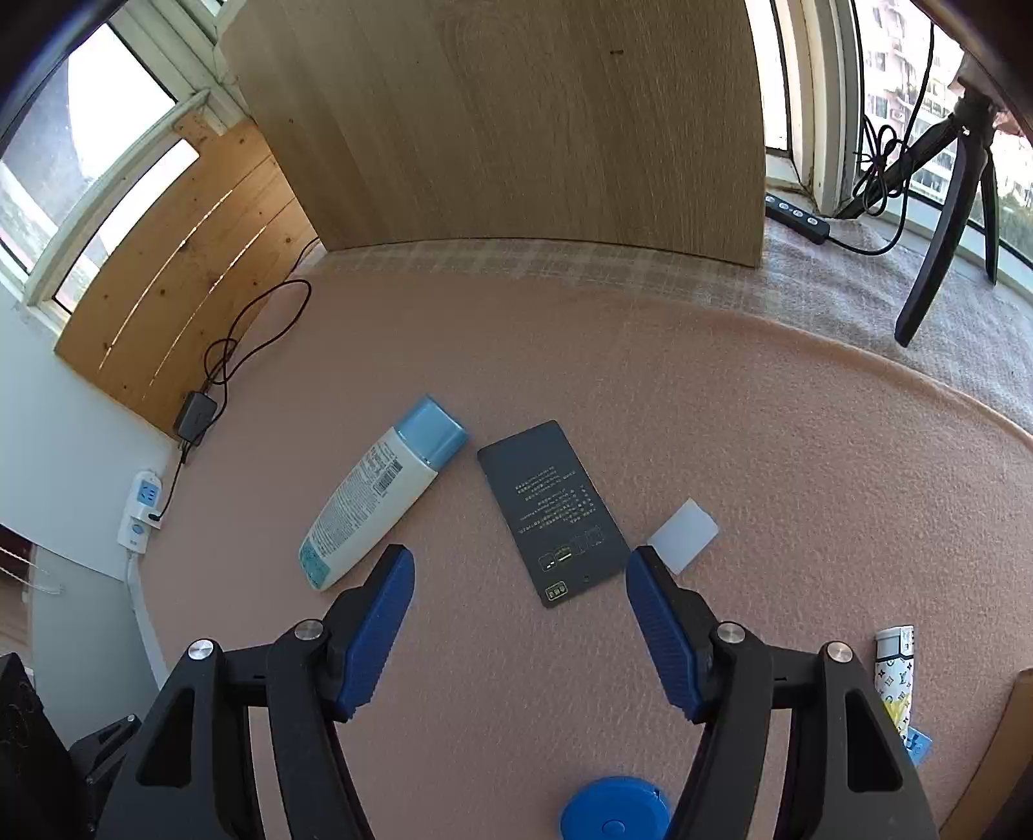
> Could you check which is nearer to the camera, the small white block or the light-blue cap?
Options: the light-blue cap | the small white block
the small white block
> Measured side to side, is the dark card larger than 100 millimeters?
Options: Yes | No
No
> depth of the wooden board
Options: 682 millimeters | 470 millimeters | 324 millimeters | 223 millimeters
223 millimeters
> What's the 3D distance the dark card at x=552, y=512 to the wooden board at x=504, y=123?
Options: 579 millimeters | 275 millimeters | 1215 millimeters
275 millimeters
